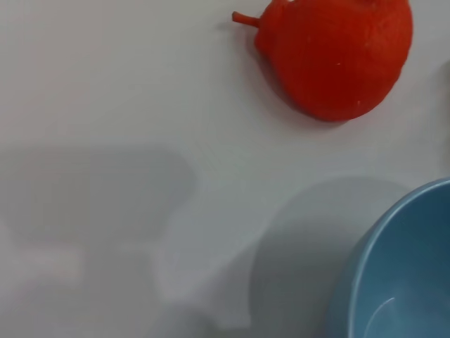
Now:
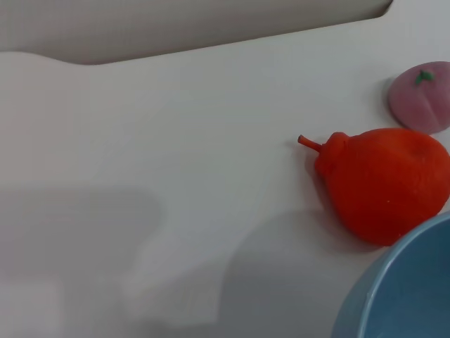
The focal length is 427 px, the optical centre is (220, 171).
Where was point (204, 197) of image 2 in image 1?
[130, 106]
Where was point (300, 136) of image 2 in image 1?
[234, 13]
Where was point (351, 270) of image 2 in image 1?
[313, 153]
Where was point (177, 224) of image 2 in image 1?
[102, 143]
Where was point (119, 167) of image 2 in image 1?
[19, 90]
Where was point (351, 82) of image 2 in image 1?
out of view
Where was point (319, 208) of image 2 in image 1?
[269, 93]
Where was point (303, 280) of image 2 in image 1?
[260, 176]
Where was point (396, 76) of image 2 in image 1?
out of view
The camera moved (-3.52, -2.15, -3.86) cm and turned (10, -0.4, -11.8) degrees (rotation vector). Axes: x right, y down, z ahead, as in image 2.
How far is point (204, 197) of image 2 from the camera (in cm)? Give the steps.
In image 1: (130, 106)
Lens distortion: small
Without the rotation = (130, 106) rotated by (-10, 0.4, 11.8) degrees = (142, 164)
Disparity in x = 142 − 204 = -62 px
Pixels from centre = 142 − 220 = -78 px
Depth = (focal length × move right − pixels from centre × move ahead) ÷ disparity = (427 × (-3.52) − (-78) × (-3.86)) ÷ (-62) = (-1503.04 − 301.08) ÷ (-62) = -1804.12 ÷ (-62) = 29.1 cm
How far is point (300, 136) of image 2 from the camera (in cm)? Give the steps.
In image 1: (234, 13)
Lens distortion: small
Without the rotation = (234, 13) rotated by (-10, 0.4, 11.8) degrees = (259, 99)
Disparity in x = 259 − 300 = -41 px
Pixels from centre = 259 − 220 = 39 px
Depth = (focal length × move right − pixels from centre × move ahead) ÷ disparity = (427 × (-3.52) − 39 × (-3.86)) ÷ (-41) = (-1503.04 − (-150.54)) ÷ (-41) = -1352.5 ÷ (-41) = 33.0 cm
